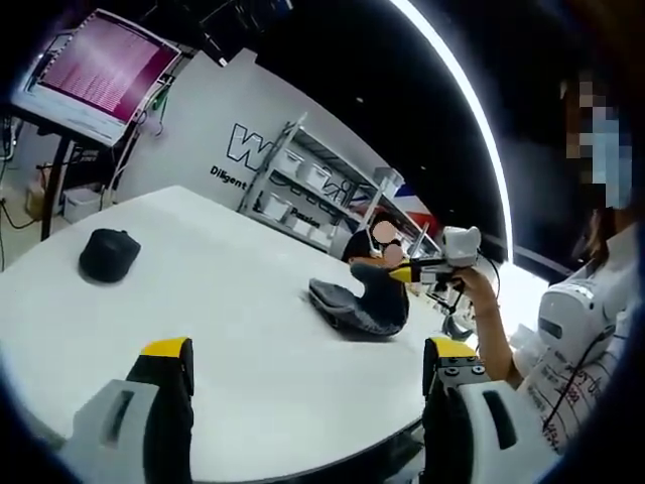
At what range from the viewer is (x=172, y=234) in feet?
1.146

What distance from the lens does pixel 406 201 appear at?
4505 millimetres

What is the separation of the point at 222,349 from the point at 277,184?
9.155 feet

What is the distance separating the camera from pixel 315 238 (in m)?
2.795

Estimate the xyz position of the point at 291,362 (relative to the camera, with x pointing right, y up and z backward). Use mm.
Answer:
(-27, -131, -208)

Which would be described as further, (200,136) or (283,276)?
(200,136)

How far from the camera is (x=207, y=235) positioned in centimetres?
47.1

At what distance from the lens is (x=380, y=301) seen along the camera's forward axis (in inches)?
17.62

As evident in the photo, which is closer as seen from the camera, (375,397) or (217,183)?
(375,397)

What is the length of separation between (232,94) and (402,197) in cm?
391.7

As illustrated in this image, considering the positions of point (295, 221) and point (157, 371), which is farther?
point (295, 221)

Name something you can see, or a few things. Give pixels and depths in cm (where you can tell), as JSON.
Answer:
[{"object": "tabletop", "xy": [222, 303], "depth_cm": 24.9}, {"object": "towel", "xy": [358, 303]}, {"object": "cap", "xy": [109, 252]}]

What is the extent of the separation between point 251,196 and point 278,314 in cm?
251.9

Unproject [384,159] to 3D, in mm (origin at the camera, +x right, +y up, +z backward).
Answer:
(1391, 1718, -3949)

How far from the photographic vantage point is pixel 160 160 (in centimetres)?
192.2

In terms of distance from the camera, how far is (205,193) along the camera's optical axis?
235.4 cm

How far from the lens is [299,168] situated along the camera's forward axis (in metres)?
2.780

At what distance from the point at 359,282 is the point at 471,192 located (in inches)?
155.14
